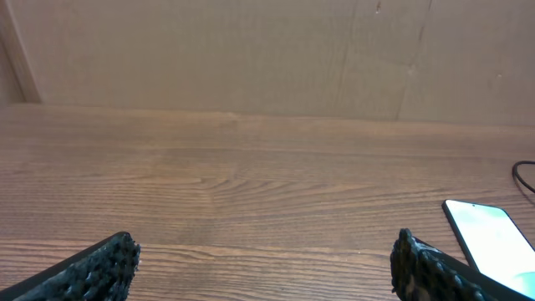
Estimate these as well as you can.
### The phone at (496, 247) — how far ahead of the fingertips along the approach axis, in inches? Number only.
6.1

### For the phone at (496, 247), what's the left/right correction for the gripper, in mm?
right by 260

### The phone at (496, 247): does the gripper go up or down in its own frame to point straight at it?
down

